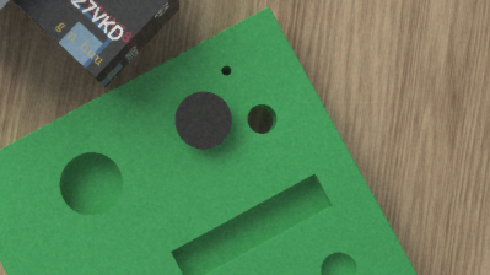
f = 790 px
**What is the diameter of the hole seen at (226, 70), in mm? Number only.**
5

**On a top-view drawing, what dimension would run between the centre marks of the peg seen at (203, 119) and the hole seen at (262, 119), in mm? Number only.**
30

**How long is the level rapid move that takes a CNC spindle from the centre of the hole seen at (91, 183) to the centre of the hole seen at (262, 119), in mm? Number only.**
92

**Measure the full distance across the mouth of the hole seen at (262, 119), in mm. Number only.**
15

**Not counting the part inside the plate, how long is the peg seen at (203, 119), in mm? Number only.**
6

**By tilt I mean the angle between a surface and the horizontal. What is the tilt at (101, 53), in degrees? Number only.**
0

